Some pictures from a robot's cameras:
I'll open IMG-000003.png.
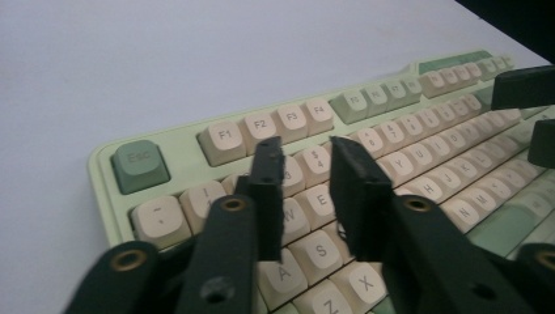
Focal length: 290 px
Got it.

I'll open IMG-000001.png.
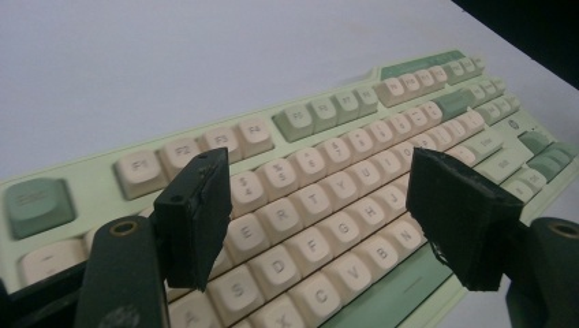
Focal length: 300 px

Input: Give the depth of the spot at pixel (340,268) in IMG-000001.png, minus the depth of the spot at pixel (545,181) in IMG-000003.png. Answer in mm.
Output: -52 mm
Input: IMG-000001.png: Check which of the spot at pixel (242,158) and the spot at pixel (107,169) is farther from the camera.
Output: the spot at pixel (242,158)
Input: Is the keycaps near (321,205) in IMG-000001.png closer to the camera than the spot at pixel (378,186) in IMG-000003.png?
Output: no
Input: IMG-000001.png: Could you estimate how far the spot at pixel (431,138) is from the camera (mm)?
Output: 197 mm
